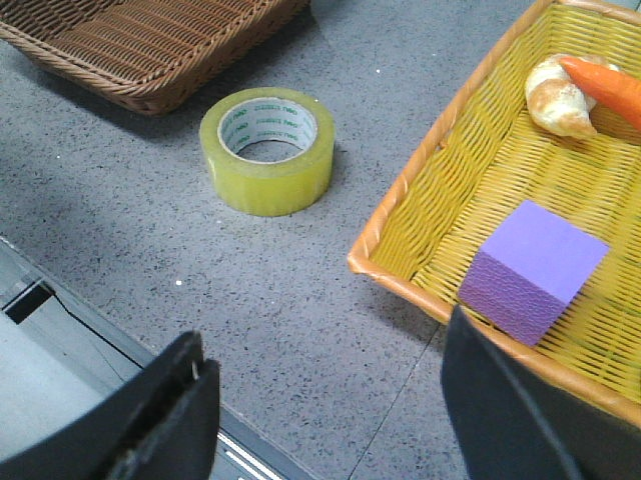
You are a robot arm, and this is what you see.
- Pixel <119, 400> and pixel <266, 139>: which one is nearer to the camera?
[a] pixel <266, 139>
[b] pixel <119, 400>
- [b]
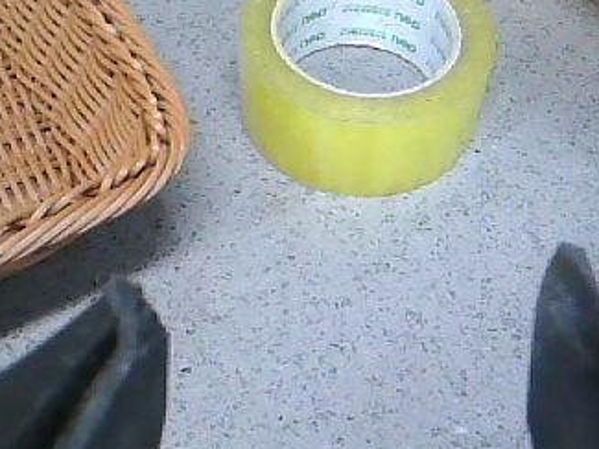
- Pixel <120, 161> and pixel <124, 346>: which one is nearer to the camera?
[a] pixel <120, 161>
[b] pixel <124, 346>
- [b]
